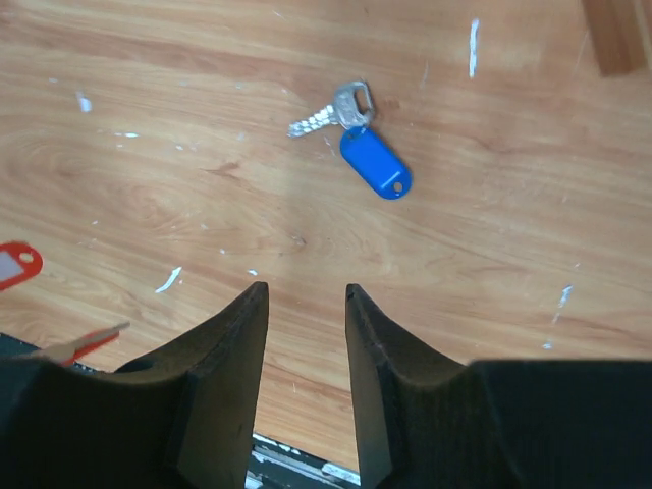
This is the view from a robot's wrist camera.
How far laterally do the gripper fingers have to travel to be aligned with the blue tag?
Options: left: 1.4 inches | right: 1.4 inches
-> right: 1.4 inches
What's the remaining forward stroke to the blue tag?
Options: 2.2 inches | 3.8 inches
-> 3.8 inches
